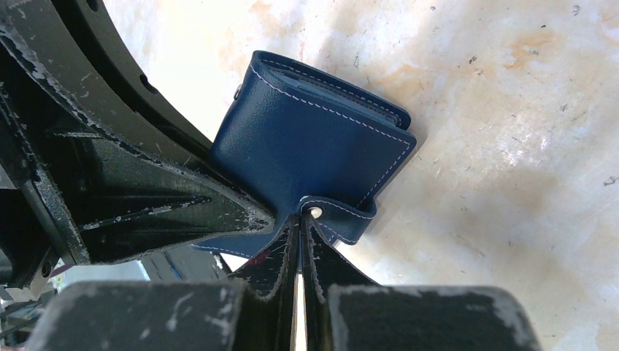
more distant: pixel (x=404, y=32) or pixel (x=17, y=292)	pixel (x=404, y=32)
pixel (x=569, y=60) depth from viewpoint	102 millimeters
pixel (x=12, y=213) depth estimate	102 millimeters
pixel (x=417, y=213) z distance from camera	141 millimeters
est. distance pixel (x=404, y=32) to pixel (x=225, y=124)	88 millimeters
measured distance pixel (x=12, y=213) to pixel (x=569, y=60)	189 millimeters
